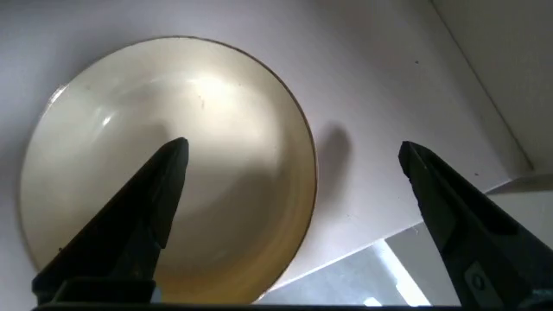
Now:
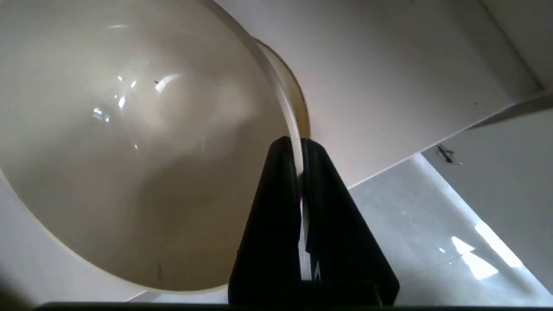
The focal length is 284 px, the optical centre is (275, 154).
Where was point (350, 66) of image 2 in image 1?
[354, 110]
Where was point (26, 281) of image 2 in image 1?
out of view
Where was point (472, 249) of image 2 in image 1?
out of view
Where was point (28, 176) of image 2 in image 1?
out of view
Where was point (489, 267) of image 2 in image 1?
out of view
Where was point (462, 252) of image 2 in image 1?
out of view
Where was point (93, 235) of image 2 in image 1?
out of view
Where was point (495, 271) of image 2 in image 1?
out of view
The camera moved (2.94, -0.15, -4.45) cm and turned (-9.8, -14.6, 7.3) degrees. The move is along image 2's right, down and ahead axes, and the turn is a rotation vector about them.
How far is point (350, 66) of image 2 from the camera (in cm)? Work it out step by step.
Match in image 1: (354, 110)
Lens distortion: small
Without the rotation = (354, 110) rotated by (9.8, 14.6, -7.3) degrees = (435, 33)
Parallax in x = 435 - 350 = 85 px
Pixels from centre = 435 - 275 = 160 px
Depth = (focal length * move right - pixels from centre * move ahead) / parallax = (284 * 2.94 - 160 * (-4.45)) / 85 = (834.96 - (-712)) / 85 = 1546.96 / 85 = 18.2 cm
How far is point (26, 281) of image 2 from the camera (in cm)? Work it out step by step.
Match in image 1: out of view, so can't triangulate
Depth ≈ 25.4 cm
